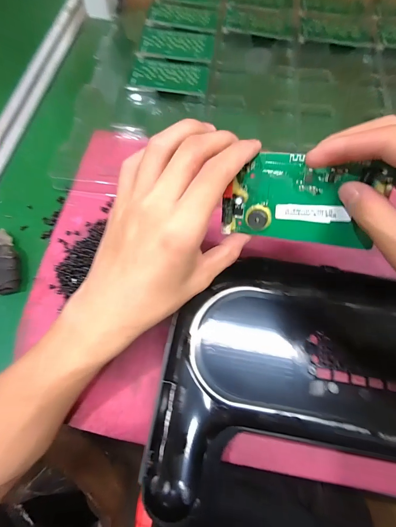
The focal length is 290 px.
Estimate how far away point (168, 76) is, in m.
0.399
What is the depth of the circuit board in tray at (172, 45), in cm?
43.0
